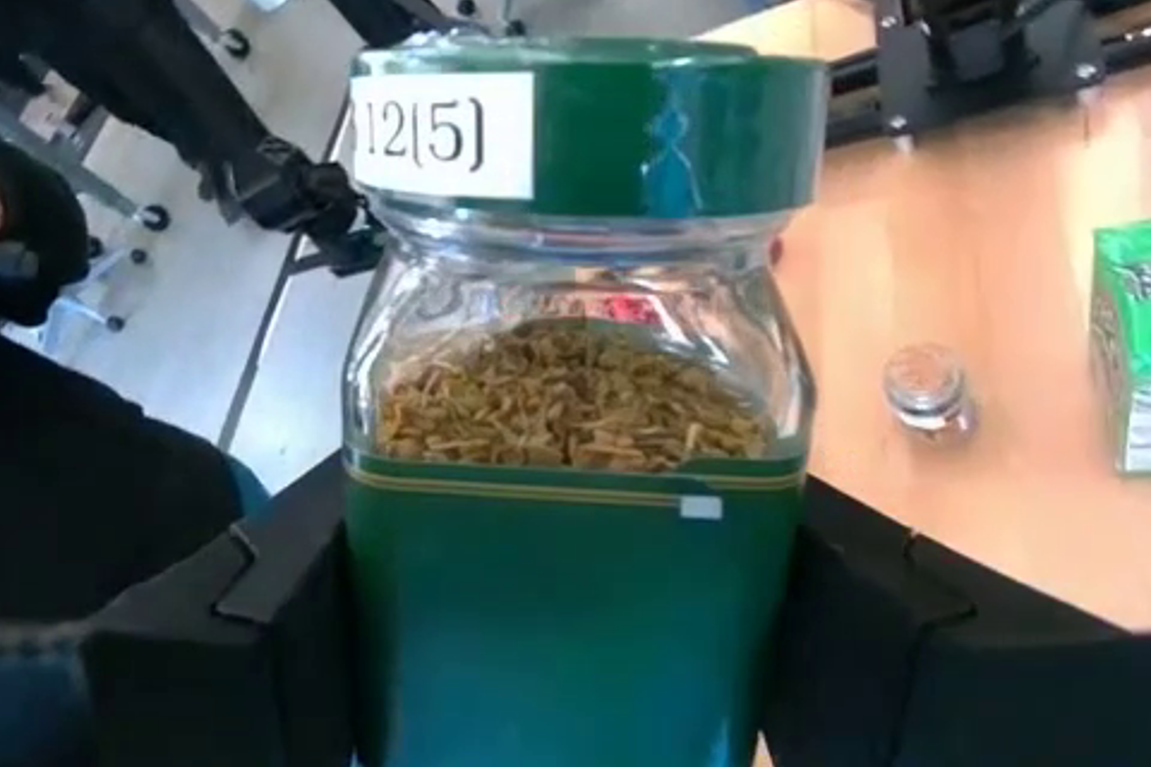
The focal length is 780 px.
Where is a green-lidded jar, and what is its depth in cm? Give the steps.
Position in the image: (583, 391)
Endpoints: (345, 402), (810, 414)
Size in the image = √((810 − 345)² + (414 − 402)²) = 465 px
Physical size ≈ 4.3 cm
Depth = focal length × physical size ÷ size in the image = 780 × 4.3 ÷ 465 = 7.2 cm
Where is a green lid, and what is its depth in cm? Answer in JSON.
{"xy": [583, 128], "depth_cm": 5.9}
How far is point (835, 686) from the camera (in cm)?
7.1
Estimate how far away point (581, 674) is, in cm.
7.2
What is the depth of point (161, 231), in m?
3.654
